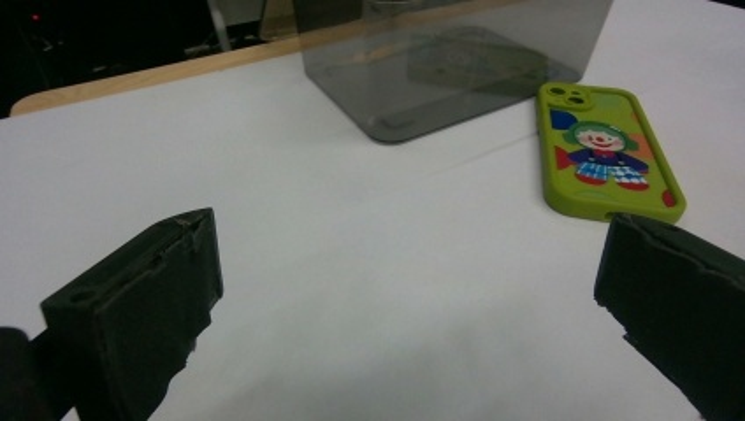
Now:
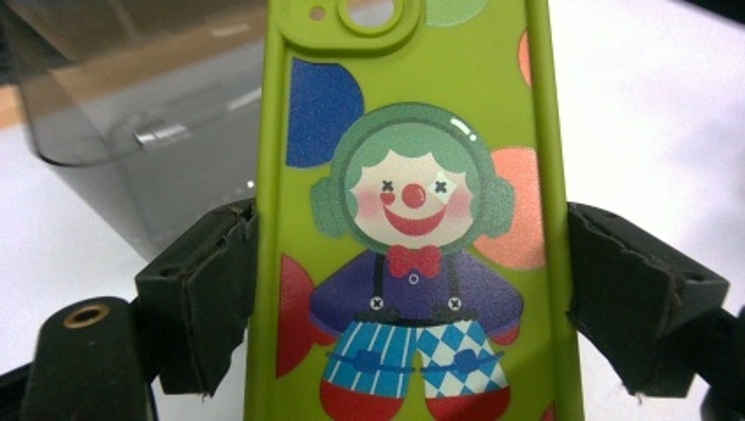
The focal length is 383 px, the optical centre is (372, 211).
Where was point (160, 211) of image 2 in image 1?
[408, 58]
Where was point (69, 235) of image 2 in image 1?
[295, 117]
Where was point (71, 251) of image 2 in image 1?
[299, 125]
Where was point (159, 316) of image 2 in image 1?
on the gripper
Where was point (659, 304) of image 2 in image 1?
on the gripper
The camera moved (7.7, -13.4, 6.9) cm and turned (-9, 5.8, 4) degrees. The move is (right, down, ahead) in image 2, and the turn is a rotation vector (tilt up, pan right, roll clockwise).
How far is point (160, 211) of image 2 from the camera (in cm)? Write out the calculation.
Match in image 1: (408, 58)
Lens distortion: small
With the camera's turn undone = (408, 58) rotated by (9, -5.8, -4) degrees = (357, -17)
Parallax in y = -17 - 211 = -228 px
Pixels from centre = -17 - 211 = -228 px
Depth = (focal length · move down - pixels from centre · move ahead) / parallax = (383 · (-13.4) - (-228) · 6.9) / (-228) = (-5132.2 - (-1573.2)) / (-228) = -3559 / (-228) = 15.6 cm
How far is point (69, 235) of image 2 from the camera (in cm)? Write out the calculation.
Match in image 1: (295, 117)
Lens distortion: small
With the camera's turn undone = (295, 117) rotated by (9, -5.8, -4) degrees = (239, 54)
Parallax in y = 54 - 235 = -181 px
Pixels from centre = 54 - 211 = -157 px
Depth = (focal length · move down - pixels from centre · move ahead) / parallax = (383 · (-13.4) - (-157) · 6.9) / (-181) = (-5132.2 - (-1083.3)) / (-181) = -4048.9 / (-181) = 22.4 cm
